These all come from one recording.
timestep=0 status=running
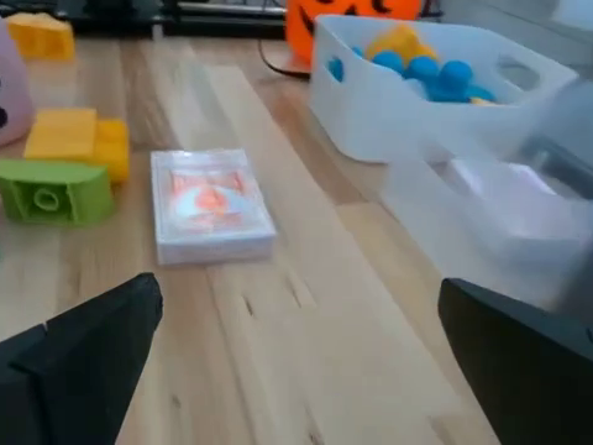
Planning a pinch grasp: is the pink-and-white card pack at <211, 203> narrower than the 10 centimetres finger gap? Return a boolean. true
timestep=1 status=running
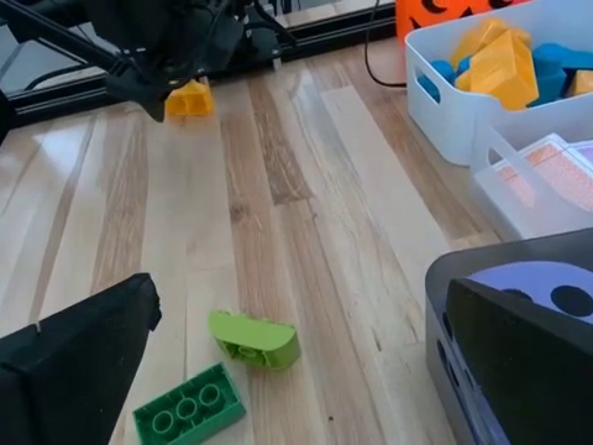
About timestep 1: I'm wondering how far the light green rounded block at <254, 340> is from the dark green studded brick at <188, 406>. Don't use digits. six centimetres
